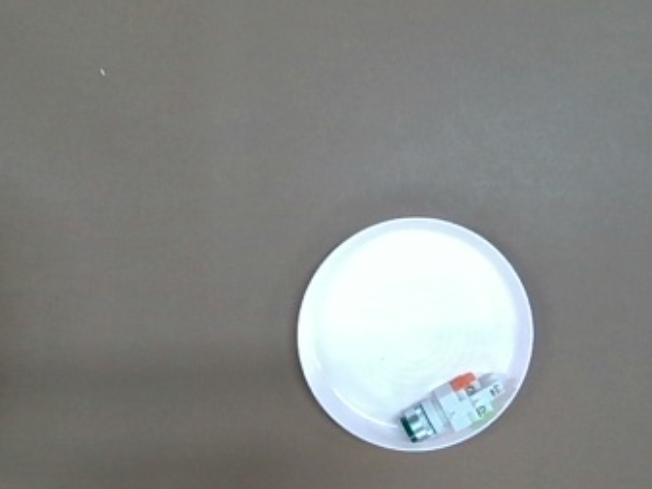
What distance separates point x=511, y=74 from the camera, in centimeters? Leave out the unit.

60

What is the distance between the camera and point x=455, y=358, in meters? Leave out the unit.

0.59

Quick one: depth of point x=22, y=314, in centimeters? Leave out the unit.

61

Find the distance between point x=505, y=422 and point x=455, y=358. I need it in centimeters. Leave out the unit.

7

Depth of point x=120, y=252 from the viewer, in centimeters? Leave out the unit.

61

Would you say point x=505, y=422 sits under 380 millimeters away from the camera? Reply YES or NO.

NO

